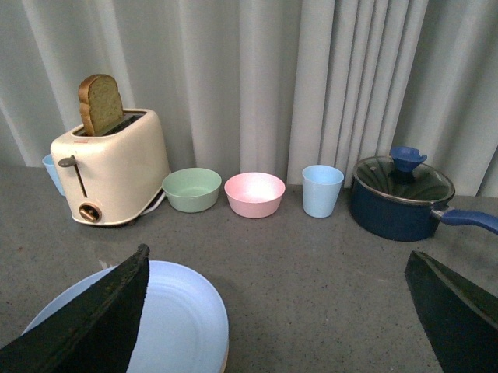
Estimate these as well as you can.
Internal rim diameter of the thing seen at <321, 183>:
7.0 centimeters
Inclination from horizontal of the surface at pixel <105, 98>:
88°
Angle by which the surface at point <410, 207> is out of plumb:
1°
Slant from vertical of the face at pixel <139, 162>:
4°
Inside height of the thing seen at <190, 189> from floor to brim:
3.8 centimeters
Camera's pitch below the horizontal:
30°
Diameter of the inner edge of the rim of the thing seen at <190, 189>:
11.1 centimeters
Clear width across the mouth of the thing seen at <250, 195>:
10.8 centimeters
